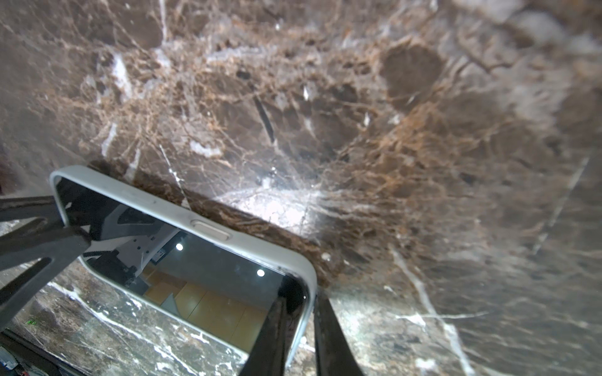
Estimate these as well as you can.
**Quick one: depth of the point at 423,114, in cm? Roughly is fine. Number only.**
6

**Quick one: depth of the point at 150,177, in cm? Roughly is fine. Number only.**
11

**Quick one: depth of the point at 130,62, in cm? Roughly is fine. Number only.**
9

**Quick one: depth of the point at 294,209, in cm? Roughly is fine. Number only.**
9

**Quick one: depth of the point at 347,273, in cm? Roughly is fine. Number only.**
9

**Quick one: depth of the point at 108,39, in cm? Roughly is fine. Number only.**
9

